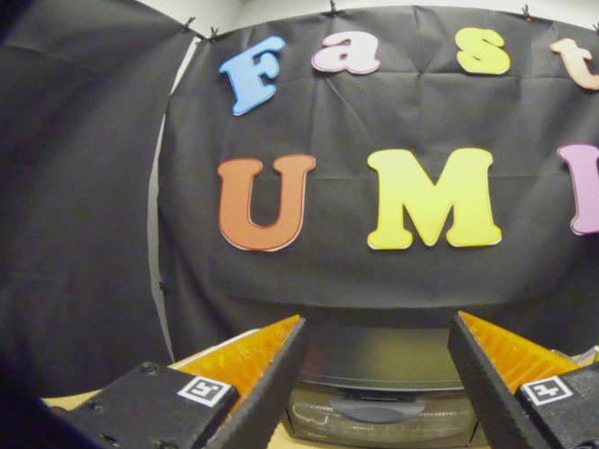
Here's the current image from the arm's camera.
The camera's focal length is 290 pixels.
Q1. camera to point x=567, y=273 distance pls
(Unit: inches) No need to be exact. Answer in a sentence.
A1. That's 19 inches.

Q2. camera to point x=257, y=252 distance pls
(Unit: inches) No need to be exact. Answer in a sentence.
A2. That's 30 inches.

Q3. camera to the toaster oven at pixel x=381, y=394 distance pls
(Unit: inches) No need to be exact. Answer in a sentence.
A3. That's 11 inches.

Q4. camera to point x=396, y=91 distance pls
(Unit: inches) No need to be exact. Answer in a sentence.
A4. That's 28 inches.

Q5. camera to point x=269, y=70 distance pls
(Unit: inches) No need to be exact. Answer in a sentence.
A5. That's 34 inches.

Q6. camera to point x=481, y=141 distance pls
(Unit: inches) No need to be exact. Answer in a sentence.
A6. That's 25 inches.

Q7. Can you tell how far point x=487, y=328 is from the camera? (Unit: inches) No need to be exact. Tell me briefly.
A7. 4 inches from the camera.

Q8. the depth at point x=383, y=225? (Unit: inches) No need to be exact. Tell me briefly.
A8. Roughly 26 inches.

